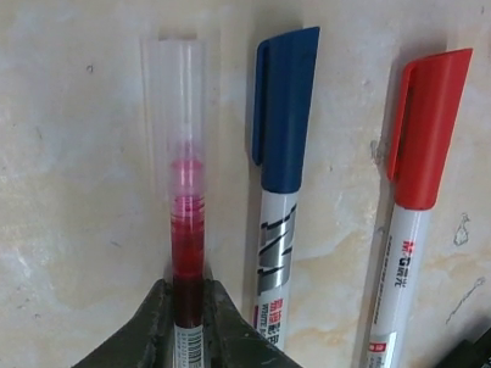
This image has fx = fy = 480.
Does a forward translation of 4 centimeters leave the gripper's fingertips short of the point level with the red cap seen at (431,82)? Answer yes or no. no
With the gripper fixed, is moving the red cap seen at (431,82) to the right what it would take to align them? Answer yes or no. no
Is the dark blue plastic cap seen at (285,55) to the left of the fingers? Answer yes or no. no
